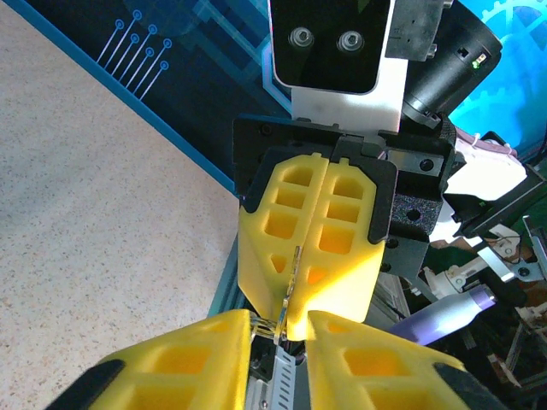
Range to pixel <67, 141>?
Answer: about 48.6 cm
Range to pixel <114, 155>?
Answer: about 54.0 cm
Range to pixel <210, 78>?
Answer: about 68.1 cm
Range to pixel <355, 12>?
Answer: about 11.3 cm
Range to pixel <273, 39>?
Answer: about 12.9 cm
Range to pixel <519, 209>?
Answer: about 41.1 cm
